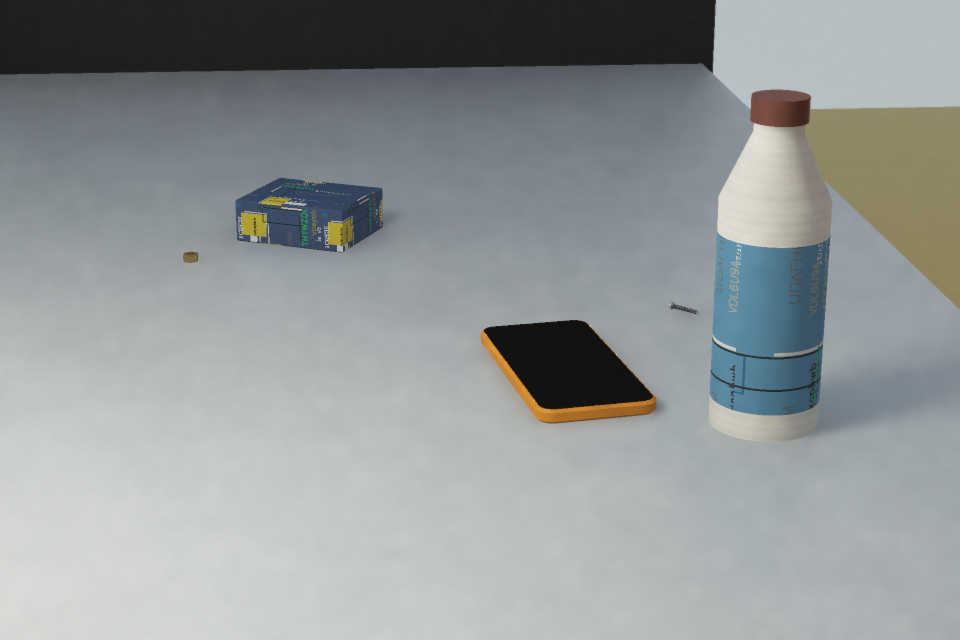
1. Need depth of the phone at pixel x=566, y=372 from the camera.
~100.4 cm.
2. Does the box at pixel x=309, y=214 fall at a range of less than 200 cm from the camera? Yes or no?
Yes.
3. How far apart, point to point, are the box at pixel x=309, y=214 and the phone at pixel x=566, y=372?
~32.0 cm.
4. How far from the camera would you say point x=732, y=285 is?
~91.3 cm.
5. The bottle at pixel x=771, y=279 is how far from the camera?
~90.1 cm.
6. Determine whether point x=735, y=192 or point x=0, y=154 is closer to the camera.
Point x=735, y=192.
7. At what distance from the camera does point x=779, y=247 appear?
~89.5 cm.
